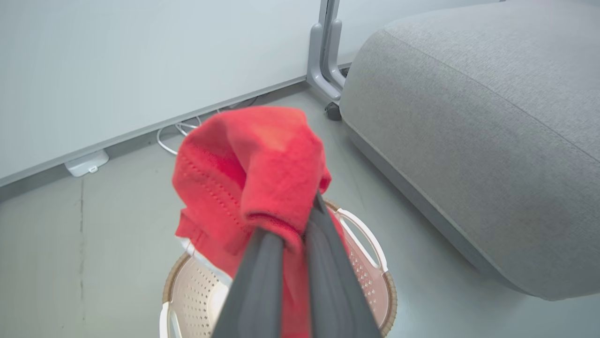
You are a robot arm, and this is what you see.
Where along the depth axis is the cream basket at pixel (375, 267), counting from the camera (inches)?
It's 13.7 inches away.
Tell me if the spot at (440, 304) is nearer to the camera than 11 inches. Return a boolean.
false
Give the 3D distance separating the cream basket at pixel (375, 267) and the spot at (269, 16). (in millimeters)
Roughly 625 millimeters in a straight line.
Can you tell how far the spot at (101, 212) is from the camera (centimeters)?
53.2 centimeters or so.
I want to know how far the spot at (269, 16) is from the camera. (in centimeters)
Roughly 59.2 centimeters from the viewpoint.
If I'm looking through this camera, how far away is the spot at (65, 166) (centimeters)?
Close to 60.7 centimeters.
